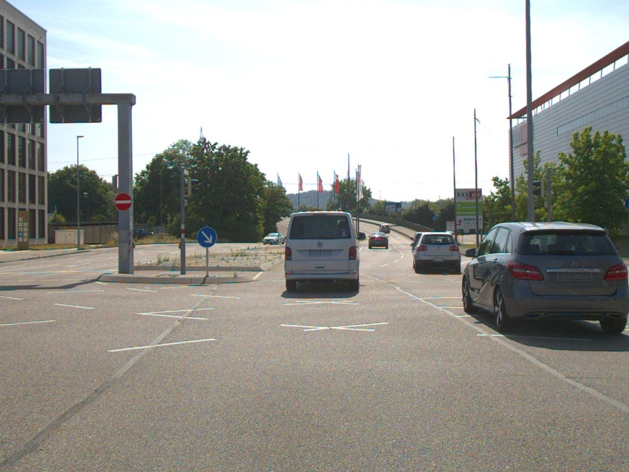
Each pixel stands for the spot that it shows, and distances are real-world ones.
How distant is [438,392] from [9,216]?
239ft

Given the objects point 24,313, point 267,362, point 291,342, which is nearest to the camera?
point 267,362

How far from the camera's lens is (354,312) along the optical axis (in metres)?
13.2

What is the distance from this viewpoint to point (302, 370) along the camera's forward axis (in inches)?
306

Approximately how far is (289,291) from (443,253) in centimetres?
1027

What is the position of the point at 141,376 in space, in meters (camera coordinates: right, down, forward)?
(-1.75, 1.35, 7.50)

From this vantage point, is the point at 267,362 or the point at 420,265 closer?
the point at 267,362

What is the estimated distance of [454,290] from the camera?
18.5 metres

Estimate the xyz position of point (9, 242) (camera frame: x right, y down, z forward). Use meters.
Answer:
(-29.89, 0.59, 72.58)

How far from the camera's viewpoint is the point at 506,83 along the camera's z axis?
47297 millimetres

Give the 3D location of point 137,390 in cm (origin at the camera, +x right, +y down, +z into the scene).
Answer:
(-165, 137, 692)

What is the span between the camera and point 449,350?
8876 millimetres

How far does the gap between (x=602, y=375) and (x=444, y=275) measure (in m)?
18.1

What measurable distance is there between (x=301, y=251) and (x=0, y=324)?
757 cm

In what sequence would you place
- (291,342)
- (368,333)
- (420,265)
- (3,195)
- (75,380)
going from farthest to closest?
(3,195)
(420,265)
(368,333)
(291,342)
(75,380)

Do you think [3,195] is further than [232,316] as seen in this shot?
Yes

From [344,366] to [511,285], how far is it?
2969 mm

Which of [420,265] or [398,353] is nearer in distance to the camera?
[398,353]

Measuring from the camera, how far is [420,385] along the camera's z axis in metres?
6.91

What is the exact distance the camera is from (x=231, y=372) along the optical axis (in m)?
7.68

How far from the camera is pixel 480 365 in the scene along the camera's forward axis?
8047mm

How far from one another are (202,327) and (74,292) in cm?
795

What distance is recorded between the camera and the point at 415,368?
7.92 meters
